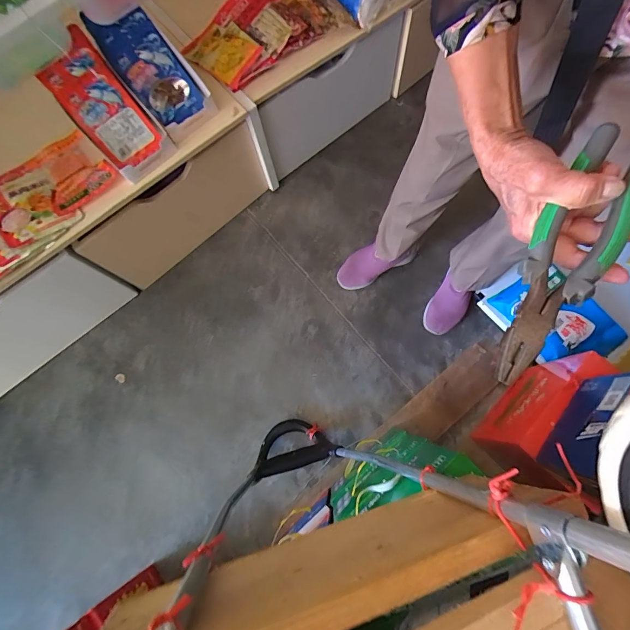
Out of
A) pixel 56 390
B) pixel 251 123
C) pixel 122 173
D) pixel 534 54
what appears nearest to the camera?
pixel 534 54

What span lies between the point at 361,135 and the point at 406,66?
223 millimetres

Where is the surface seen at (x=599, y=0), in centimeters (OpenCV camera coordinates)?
(24.7, -27.2, 29.1)

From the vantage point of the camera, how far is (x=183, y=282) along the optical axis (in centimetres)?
102.9

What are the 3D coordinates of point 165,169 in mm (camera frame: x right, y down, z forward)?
(-317, -311, 763)

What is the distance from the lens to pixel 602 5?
293 millimetres

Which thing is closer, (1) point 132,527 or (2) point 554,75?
(2) point 554,75

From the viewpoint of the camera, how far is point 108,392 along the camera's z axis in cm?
100.0

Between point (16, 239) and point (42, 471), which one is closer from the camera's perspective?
point (16, 239)

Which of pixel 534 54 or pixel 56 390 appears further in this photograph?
pixel 56 390

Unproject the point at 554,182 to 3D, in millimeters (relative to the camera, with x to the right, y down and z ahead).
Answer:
(176, -98, 252)

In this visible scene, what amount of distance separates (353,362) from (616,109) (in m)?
0.725

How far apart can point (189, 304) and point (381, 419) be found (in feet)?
1.988

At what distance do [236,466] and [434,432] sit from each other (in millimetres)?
501

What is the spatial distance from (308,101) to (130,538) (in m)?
1.211

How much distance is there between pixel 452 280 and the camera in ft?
2.979

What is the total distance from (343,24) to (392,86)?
34.1cm

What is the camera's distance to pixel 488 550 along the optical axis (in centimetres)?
24.2

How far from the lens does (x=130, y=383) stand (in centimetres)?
99.0

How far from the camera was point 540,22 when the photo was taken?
0.340 metres

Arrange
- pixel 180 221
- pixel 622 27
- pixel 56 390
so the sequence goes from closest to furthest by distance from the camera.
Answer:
pixel 622 27 < pixel 180 221 < pixel 56 390

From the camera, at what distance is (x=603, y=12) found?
298 mm

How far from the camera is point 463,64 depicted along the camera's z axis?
0.296m
